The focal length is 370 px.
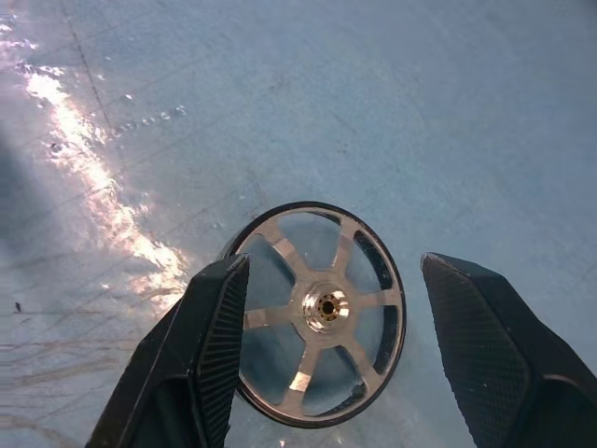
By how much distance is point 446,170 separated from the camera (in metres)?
0.213

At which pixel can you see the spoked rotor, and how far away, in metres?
(321, 313), 0.142 metres

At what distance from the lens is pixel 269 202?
0.563 ft

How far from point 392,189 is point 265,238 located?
0.080 m

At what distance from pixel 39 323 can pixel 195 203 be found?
7.2 cm

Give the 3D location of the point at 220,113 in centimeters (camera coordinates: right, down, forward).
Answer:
(-3.6, -5.5, 18.1)

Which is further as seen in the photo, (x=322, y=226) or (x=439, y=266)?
(x=322, y=226)

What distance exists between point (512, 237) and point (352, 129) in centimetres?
11.4

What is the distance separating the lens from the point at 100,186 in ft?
0.498

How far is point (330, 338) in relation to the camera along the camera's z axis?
14.0cm

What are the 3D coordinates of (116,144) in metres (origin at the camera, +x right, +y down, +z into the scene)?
(-0.078, -0.035, 0.160)

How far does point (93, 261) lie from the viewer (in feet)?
0.460

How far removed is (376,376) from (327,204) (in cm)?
7.3

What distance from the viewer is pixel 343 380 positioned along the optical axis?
15.0 centimetres

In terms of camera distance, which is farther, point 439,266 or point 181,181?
point 181,181

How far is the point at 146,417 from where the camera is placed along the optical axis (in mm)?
57

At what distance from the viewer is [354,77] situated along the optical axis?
214mm

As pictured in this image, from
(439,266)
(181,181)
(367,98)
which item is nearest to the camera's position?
(439,266)
